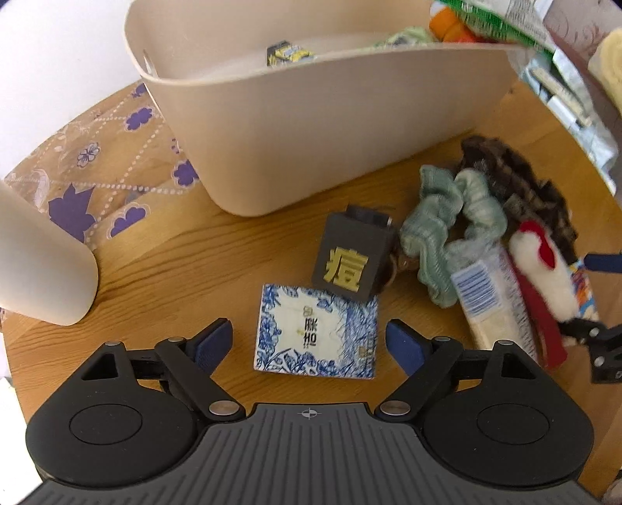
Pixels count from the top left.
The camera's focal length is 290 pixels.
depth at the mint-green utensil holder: can't see any mint-green utensil holder
